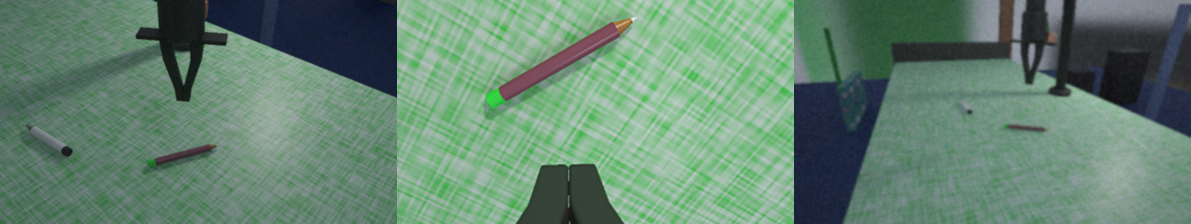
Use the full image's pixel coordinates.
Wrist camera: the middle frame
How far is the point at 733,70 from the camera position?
0.238m

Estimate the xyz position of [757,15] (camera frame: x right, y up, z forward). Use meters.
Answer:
(0.115, 0.069, 0.224)

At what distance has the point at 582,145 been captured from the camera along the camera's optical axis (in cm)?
25.0

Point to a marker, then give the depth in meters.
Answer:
(558, 62), 0.210 meters

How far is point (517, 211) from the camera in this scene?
267 millimetres

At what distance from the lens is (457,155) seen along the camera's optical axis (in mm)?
242

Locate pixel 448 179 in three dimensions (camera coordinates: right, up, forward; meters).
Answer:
(-0.122, -0.056, 0.249)

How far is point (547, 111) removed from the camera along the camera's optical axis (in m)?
0.235

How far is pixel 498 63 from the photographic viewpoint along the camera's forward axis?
217 mm

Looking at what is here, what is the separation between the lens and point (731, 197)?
11.13 inches

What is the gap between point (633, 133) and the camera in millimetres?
250
